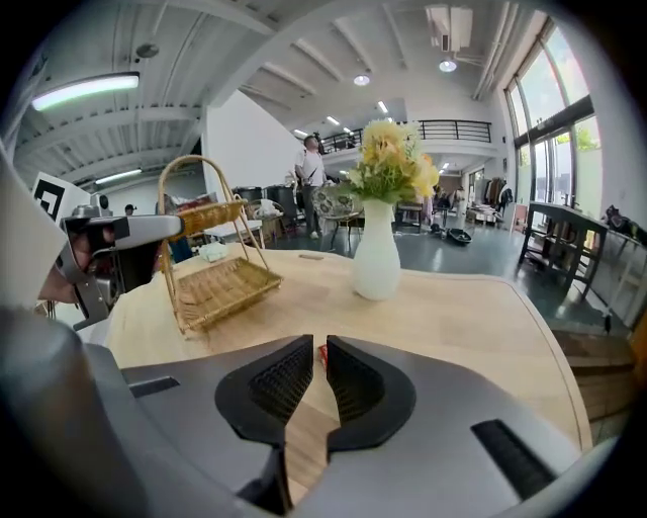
Q1. Along the camera's optical axis, how much farther is the vase @ (377, 261) than the point @ (321, 354)? Reply in plain English.
A1. Roughly 3.1 inches.

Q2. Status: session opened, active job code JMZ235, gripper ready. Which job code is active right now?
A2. The active job code is JMZ235.

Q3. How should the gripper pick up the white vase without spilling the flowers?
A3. Grip it gently but firmly around its body and keep it upright while lifting slowly.

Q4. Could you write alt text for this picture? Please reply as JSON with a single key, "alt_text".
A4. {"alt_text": "Wide-angle view past a black gripper of a wooden table with a two-tier wicker basket and a white vase of yellow flowers in a large bright room."}

Q5. Let me know the depth of the spot at pixel (301, 233). Reply in plain English.
A5. It's about 120.8 inches away.

Q6. Which lies at a shorter distance from the camera: the spot at pixel (261, 136) or the spot at pixel (212, 344)? Reply in plain English.
A6. The spot at pixel (212, 344) is nearer the lens.

Q7. Calculate the distance from the vase @ (377, 261) to the point @ (321, 354). Reply in plain English.
A7. Approximately 7.2 inches.

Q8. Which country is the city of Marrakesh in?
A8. Marrakesh is in Morocco.

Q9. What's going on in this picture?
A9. A gripper reaches over a light wooden table holding a wicker basket and a white vase of yellow flowers, while a person stands farther back in a spacious room with tall windows.

